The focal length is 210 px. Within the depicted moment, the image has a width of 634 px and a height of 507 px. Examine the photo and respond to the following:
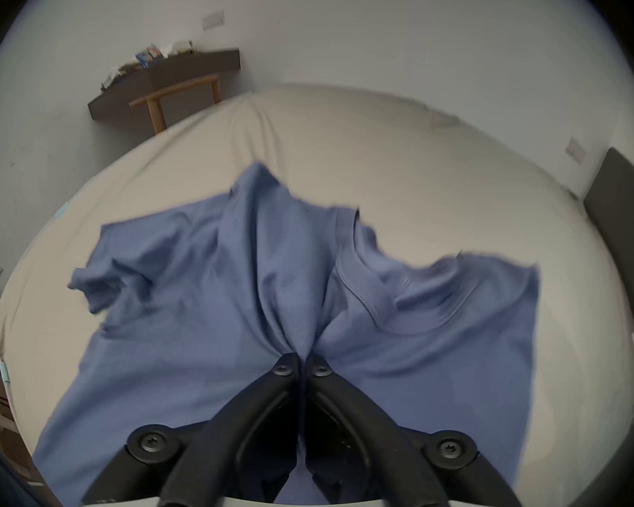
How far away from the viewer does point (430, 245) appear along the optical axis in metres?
0.213

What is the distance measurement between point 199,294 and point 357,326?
0.425 ft

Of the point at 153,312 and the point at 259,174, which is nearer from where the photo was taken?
the point at 153,312

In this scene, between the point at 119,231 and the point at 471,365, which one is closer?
the point at 471,365

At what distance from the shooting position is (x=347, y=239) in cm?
20.0

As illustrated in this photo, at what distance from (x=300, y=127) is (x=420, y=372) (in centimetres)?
46.3

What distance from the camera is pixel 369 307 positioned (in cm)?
15.3

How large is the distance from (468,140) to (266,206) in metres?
0.733

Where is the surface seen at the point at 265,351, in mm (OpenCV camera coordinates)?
(-34, 65, 131)

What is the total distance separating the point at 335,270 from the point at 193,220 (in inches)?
6.42

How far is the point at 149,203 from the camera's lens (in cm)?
22.8

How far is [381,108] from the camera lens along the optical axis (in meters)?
0.610

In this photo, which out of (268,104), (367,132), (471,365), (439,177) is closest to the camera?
(471,365)

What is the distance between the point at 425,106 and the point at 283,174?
38.86 inches

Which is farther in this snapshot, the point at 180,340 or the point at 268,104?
the point at 268,104

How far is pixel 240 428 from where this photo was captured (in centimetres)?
5.1

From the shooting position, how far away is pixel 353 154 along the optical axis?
332mm

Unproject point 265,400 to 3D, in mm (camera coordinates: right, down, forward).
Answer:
(-19, 56, 67)

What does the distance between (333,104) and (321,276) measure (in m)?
0.647

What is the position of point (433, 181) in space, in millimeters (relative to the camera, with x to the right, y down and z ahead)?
(189, -118, 305)

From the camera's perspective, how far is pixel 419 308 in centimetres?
16.7

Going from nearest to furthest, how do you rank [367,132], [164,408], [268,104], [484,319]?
1. [164,408]
2. [484,319]
3. [367,132]
4. [268,104]

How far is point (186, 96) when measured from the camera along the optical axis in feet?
2.538
